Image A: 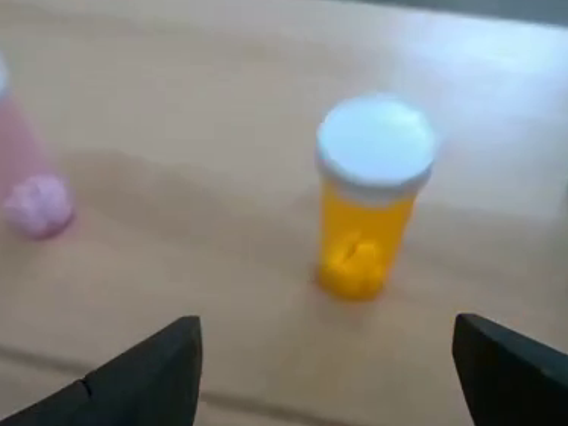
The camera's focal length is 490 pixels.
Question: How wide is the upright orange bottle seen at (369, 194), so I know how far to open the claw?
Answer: 2.2 cm

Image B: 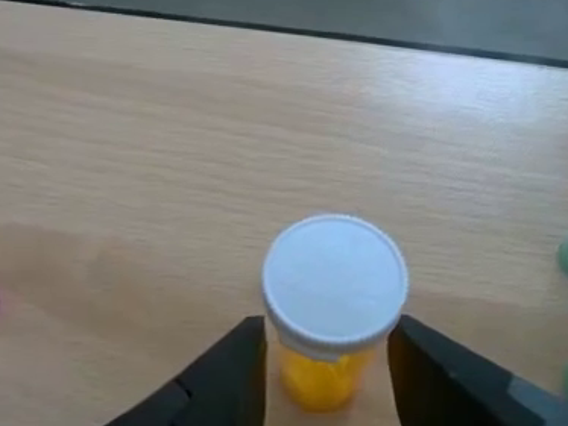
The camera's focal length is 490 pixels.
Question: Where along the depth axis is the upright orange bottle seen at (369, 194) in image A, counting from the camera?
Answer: 10.3 cm

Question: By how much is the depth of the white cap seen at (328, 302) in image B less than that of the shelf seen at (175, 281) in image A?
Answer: 7.8 cm

